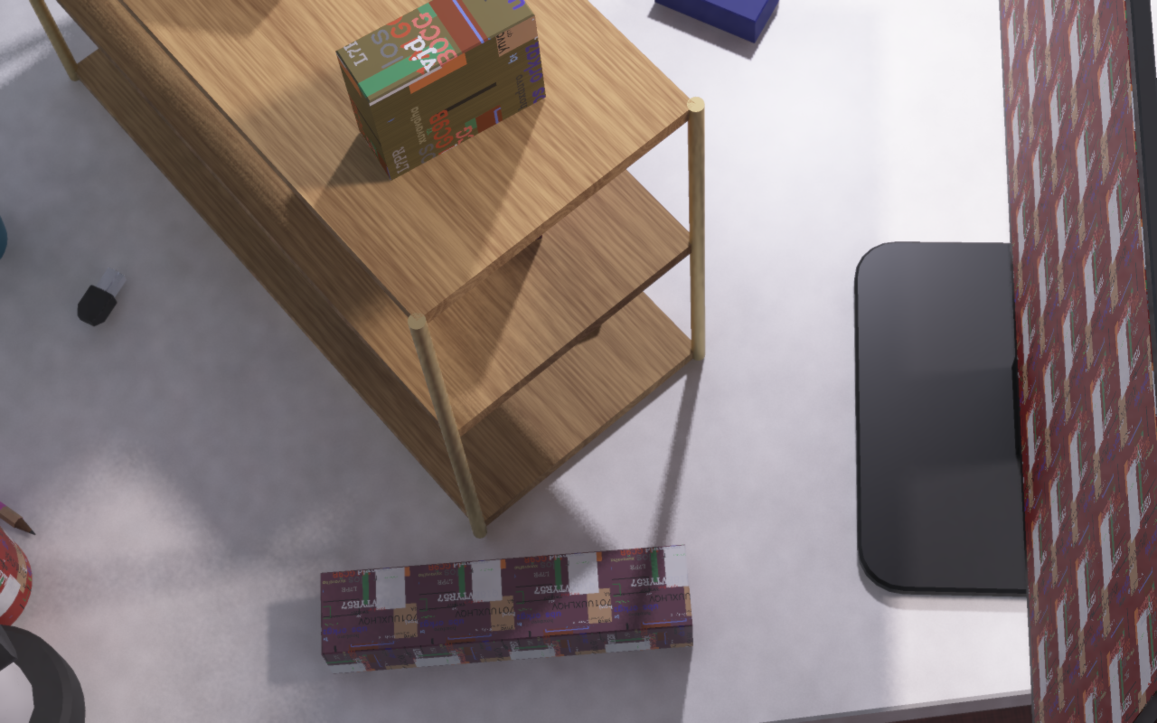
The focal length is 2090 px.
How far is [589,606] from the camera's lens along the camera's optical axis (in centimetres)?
114.8

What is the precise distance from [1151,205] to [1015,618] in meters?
0.43

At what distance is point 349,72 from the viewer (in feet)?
3.02

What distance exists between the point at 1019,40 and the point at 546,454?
1.161ft

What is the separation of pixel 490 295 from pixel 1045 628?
0.33 m

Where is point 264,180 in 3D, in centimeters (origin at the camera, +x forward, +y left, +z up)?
(114.2, 17.1, 9.9)

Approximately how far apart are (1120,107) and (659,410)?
1.462 ft

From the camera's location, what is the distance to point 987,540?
1.18 meters

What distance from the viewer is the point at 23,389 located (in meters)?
1.26

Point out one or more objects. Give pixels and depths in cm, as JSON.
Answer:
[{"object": "plug", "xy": [100, 298], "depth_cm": 127.4}, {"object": "monitor", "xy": [1067, 373], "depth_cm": 96.6}]

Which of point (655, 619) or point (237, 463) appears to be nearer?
point (655, 619)

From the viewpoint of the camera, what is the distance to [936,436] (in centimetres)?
120.9

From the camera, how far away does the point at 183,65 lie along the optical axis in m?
1.01

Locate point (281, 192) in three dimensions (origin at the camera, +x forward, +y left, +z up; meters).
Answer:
(1.138, 0.161, 0.092)

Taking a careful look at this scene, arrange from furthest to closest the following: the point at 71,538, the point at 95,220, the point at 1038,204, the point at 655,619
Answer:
the point at 95,220
the point at 71,538
the point at 655,619
the point at 1038,204

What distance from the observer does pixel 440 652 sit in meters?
1.16

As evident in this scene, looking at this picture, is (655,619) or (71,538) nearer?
(655,619)

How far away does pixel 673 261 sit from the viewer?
1112 millimetres
